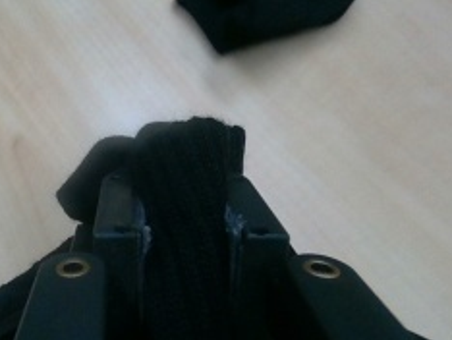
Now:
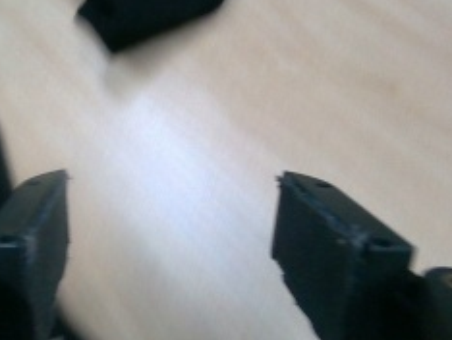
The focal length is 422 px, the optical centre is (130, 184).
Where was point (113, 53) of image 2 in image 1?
[219, 53]
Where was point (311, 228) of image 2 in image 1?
on the gripper
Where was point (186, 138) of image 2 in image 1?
[311, 167]
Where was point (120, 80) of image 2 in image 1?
[228, 85]
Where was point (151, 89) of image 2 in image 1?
[266, 102]
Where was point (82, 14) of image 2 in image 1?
[180, 2]
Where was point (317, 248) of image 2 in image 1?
on the gripper
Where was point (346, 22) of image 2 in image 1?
out of view
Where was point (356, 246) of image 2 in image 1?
on the gripper
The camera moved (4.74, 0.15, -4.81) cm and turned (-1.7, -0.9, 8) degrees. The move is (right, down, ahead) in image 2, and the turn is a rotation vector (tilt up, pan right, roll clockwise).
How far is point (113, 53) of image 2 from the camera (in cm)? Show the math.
Match in image 1: (219, 53)
Lens distortion: small
Corrected for the turn = (219, 53) rotated by (1.7, 0.9, -8) degrees = (207, 27)
Parallax in x = 207 - 113 = 94 px
Pixels from centre = 207 - 130 = 77 px
Depth = (focal length * move right - pixels from centre * move ahead) / parallax = (422 * 4.74 - 77 * (-4.81)) / 94 = (2000.28 - (-370.37)) / 94 = 2370.65 / 94 = 25.2 cm
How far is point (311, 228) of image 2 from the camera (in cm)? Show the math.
Match in image 1: it moves with the camera, so can't triangulate
Estimated depth ≈ 8.4 cm
